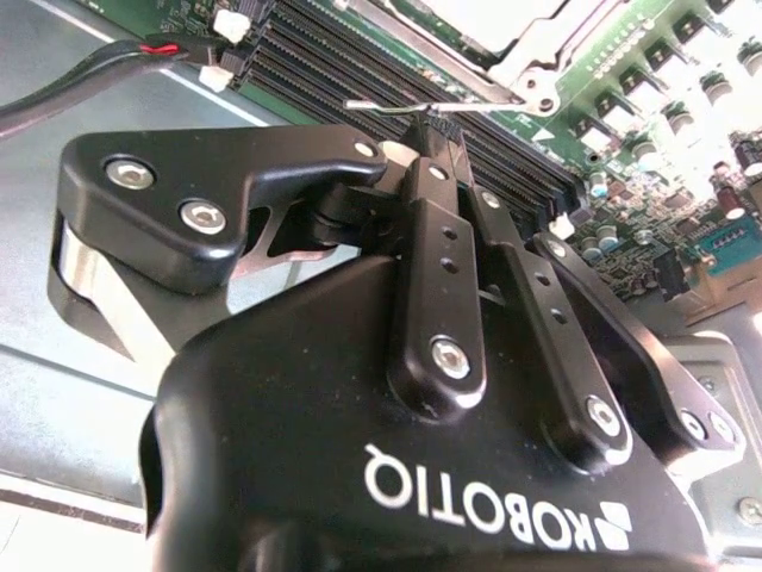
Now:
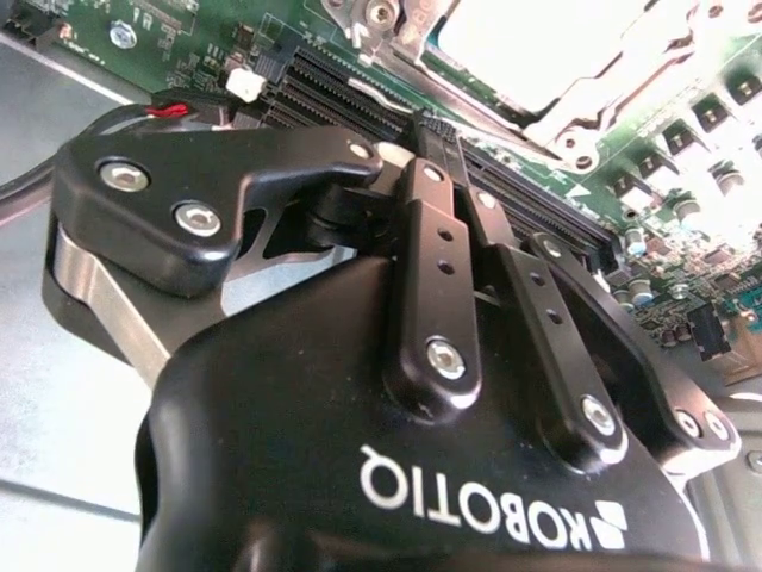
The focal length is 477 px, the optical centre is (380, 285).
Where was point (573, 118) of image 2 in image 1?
[532, 59]
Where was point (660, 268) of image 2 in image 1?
[624, 214]
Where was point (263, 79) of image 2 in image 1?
[247, 19]
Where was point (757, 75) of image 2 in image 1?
[699, 15]
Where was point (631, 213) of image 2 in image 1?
[594, 157]
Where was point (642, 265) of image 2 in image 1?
[607, 210]
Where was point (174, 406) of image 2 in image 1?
on the gripper
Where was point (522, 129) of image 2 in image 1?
[486, 71]
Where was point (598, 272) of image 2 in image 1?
[564, 214]
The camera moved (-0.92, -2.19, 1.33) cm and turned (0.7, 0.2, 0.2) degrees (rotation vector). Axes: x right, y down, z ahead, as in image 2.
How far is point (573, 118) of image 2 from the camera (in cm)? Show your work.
Match in image 1: (532, 59)
Lens distortion: small
Without the rotation = (532, 59) rotated by (-0.7, -0.2, -0.2) degrees = (529, 66)
Disparity in y = 66 - 118 = -52 px
Pixels from centre = 66 - 285 = -219 px
Depth = (focal length * move down - pixels from centre * move ahead) / disparity = (477 * (-2.19) - (-219) * 1.33) / (-52) = (-1044.63 - (-291.27)) / (-52) = -753.36 / (-52) = 14.5 cm
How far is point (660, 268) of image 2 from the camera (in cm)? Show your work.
Match in image 1: (624, 214)
Lens distortion: small
Without the rotation = (624, 214) rotated by (-0.7, -0.2, -0.2) degrees = (621, 219)
Disparity in y = 219 - 268 = -49 px
Pixels from centre = 219 - 285 = -66 px
Depth = (focal length * move down - pixels from centre * move ahead) / disparity = (477 * (-2.19) - (-66) * 1.33) / (-49) = (-1044.63 - (-87.78)) / (-49) = -956.85 / (-49) = 19.5 cm
